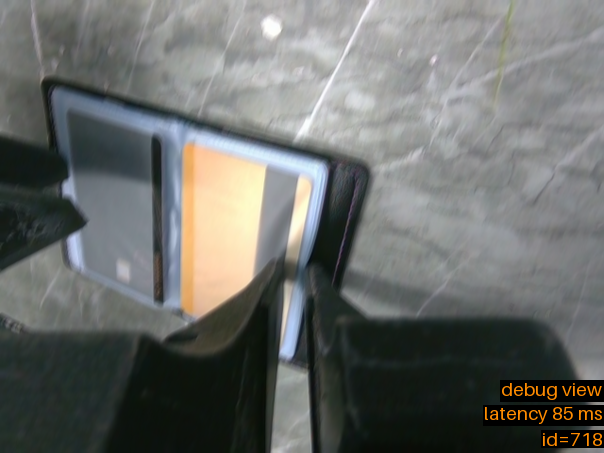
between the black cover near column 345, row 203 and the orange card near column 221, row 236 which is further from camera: For the black cover near column 345, row 203 versus the orange card near column 221, row 236, the deeper object is the orange card.
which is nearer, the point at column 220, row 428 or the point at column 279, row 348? Measured from the camera, the closer of the point at column 220, row 428 and the point at column 279, row 348 is the point at column 220, row 428.
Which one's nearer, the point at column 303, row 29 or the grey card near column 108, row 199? Of the two, the point at column 303, row 29 and the grey card near column 108, row 199, the one nearest the camera is the point at column 303, row 29.
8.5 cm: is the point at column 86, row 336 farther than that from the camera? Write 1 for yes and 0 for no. 0
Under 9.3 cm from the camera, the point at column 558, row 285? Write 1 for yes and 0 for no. 0
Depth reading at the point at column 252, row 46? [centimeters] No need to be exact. The scene depth at the point at column 252, row 46 is 13 cm.
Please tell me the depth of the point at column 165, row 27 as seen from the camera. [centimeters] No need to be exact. In camera coordinates, the point at column 165, row 27 has a depth of 14 cm.
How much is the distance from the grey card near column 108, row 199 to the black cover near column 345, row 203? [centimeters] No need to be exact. The distance separating the grey card near column 108, row 199 and the black cover near column 345, row 203 is roughly 11 cm.
